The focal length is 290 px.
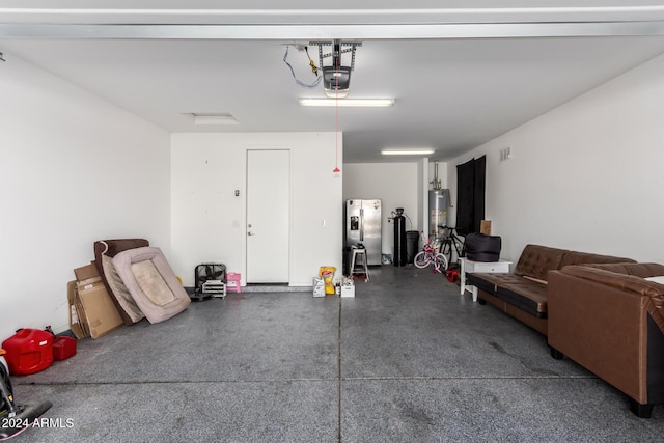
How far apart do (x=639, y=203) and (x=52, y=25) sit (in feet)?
16.8

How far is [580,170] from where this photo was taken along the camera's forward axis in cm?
344

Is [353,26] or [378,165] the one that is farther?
[378,165]

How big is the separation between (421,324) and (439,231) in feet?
14.8

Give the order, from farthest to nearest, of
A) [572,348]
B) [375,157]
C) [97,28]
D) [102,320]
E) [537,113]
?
[375,157]
[537,113]
[102,320]
[572,348]
[97,28]

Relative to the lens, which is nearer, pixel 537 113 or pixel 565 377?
pixel 565 377

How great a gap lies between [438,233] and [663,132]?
5.09 metres

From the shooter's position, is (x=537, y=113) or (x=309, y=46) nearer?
(x=309, y=46)

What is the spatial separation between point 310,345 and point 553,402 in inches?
78.6

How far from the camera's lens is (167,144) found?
4.93 meters

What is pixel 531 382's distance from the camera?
2.28 m

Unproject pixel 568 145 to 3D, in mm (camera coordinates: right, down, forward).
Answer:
(2966, -952, 3619)

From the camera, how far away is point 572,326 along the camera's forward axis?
2.39 metres

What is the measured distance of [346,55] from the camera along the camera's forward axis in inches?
99.4

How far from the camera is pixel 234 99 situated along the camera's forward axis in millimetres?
3541

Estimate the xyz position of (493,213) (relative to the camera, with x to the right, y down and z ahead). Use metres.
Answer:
(3.08, -0.16, 5.50)

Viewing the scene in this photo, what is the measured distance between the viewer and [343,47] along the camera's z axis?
237 centimetres

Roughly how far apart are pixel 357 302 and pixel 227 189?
292 centimetres

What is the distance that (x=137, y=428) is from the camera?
1810 mm

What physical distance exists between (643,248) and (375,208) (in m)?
4.62

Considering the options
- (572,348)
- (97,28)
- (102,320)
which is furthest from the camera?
(102,320)

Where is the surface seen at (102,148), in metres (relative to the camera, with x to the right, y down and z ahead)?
(-2.86, -0.90, 3.59)

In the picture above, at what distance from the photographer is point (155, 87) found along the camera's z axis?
10.5 ft
